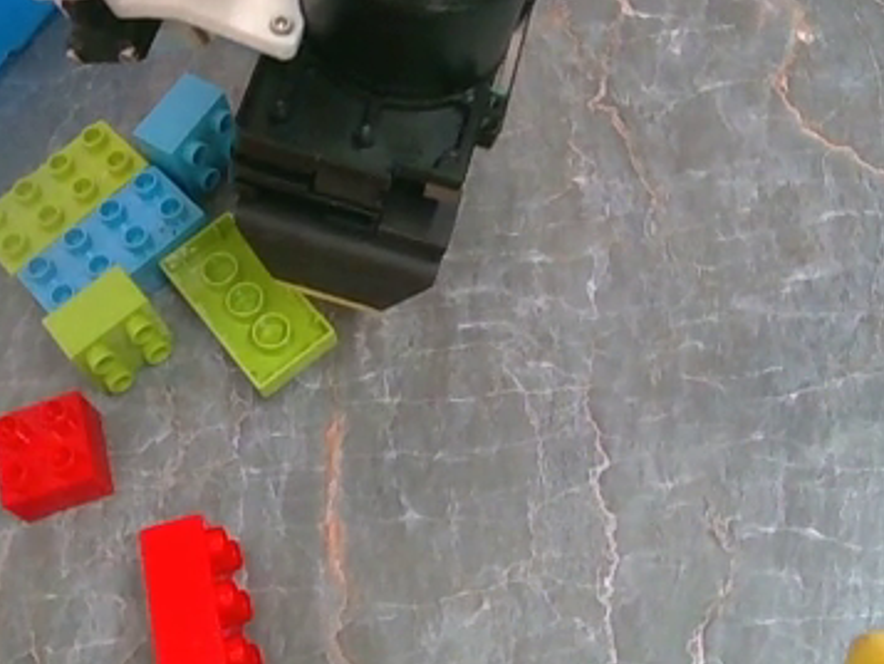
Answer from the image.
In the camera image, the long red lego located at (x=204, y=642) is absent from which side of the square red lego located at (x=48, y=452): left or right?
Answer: left
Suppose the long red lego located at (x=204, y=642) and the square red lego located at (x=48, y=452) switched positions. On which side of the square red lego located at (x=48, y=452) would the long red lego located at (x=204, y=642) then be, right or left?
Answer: left
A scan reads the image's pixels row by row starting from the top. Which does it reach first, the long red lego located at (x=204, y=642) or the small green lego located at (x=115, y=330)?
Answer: the small green lego
